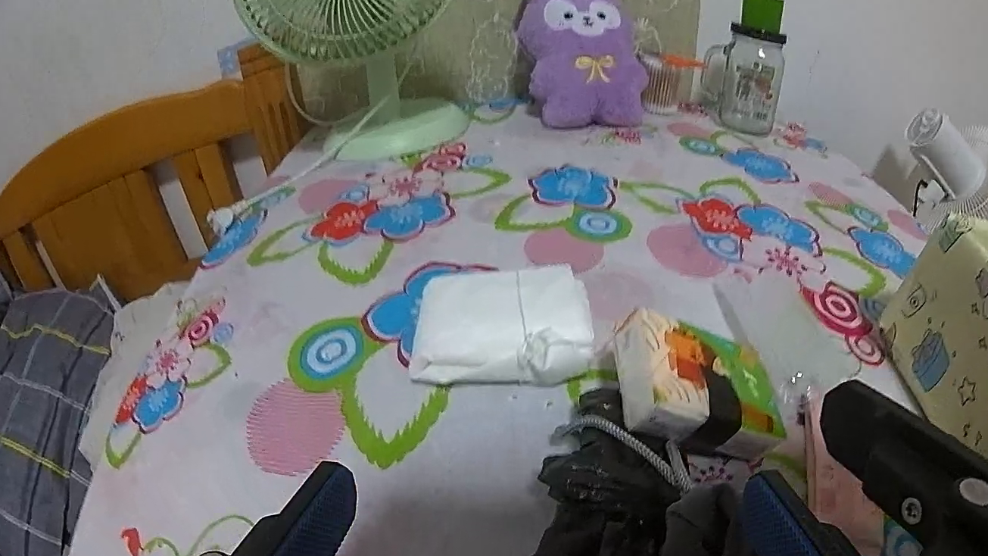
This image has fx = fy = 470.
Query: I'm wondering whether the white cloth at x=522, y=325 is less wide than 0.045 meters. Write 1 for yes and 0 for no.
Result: 0
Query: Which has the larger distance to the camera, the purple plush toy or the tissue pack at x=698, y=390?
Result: The purple plush toy.
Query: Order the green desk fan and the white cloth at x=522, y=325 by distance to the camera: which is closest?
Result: The white cloth.
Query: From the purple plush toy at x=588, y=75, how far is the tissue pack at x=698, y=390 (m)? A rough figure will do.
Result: About 0.42 meters.
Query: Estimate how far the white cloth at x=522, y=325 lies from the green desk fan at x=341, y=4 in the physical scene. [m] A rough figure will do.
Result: About 0.33 meters.
